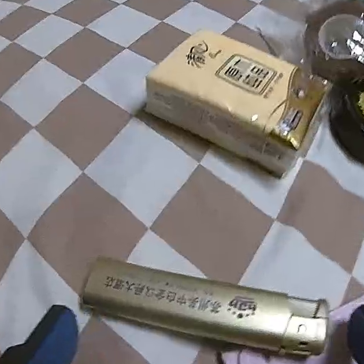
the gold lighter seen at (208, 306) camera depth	11.1 cm.
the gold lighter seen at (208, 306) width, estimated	2.0 cm.
